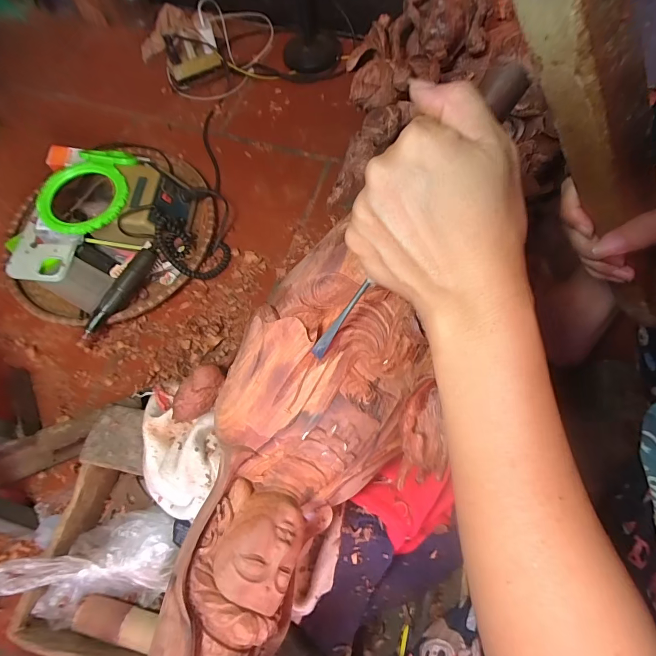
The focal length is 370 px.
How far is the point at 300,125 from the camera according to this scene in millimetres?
690

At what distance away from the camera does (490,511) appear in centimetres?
16.7

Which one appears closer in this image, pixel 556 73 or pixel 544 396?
pixel 544 396

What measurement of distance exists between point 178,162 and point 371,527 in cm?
64.9

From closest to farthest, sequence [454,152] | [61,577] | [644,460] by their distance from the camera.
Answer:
[454,152]
[644,460]
[61,577]

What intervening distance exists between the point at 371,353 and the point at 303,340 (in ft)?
0.152

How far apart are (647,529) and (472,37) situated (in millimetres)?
437

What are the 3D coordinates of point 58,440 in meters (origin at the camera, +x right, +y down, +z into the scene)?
(-0.324, 0.135, 0.448)

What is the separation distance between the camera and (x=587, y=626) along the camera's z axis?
0.143 meters

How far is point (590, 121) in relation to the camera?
0.651 feet

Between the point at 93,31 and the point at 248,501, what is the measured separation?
104.7 cm

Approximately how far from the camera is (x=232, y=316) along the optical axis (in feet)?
1.859

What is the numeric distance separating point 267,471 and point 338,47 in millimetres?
845

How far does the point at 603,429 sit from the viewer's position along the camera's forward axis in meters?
0.431

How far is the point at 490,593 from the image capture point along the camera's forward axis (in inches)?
6.55

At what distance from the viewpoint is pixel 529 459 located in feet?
0.525

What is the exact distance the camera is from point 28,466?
0.480m

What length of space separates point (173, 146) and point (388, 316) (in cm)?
63.2

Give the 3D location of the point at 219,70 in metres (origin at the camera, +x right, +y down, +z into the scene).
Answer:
(-0.218, -0.517, 0.748)

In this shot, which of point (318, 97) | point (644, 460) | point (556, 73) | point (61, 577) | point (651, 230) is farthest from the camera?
point (318, 97)

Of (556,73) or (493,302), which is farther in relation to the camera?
(556,73)

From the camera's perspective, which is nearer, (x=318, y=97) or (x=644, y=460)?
(x=644, y=460)

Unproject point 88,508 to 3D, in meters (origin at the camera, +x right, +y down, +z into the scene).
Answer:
(-0.250, 0.188, 0.388)
